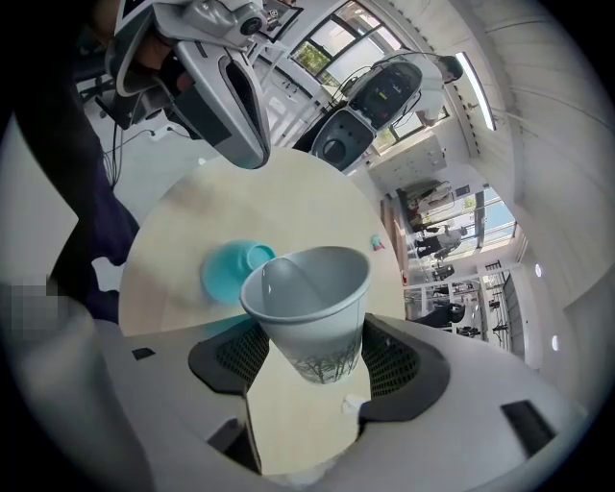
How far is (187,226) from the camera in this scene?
17.9 cm

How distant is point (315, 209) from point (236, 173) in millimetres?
215

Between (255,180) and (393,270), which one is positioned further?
(393,270)

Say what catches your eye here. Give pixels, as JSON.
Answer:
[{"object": "cup", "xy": [312, 307]}, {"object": "container", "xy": [231, 272]}]

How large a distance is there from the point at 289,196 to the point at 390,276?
1.895ft

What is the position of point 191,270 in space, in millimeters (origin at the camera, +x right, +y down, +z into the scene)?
(-175, 37, 170)

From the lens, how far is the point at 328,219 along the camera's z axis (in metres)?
0.416

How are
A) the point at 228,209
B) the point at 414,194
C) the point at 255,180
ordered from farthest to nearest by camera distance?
the point at 414,194 → the point at 255,180 → the point at 228,209

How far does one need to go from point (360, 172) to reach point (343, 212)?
10.536 ft

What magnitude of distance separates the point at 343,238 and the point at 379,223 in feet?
1.166

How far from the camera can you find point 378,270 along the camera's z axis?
55.1 centimetres

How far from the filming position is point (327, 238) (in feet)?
1.284

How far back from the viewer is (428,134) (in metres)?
2.246

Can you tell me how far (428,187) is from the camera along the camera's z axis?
334.1cm

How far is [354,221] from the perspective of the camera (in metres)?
0.520

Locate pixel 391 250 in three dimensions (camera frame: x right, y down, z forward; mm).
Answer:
(414, 29, 727)

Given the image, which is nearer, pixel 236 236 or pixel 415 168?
pixel 236 236

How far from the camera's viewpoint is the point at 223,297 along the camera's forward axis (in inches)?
6.56
